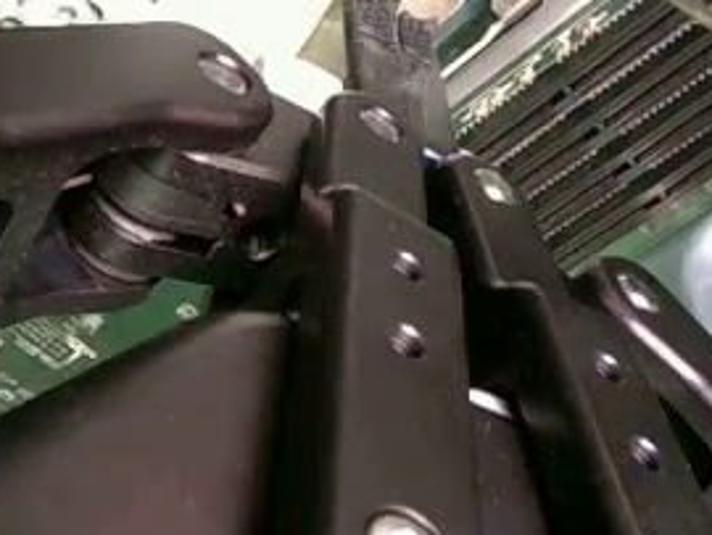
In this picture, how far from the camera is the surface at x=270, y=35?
17.8 cm
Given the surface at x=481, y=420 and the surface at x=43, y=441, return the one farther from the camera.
The surface at x=481, y=420
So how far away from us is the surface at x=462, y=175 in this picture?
13.2 cm
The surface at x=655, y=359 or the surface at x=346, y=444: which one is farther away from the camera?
The surface at x=655, y=359
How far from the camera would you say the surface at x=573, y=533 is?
8.7 cm
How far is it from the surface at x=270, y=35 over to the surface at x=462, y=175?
6.1 cm
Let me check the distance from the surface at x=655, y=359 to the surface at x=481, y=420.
3.1 cm
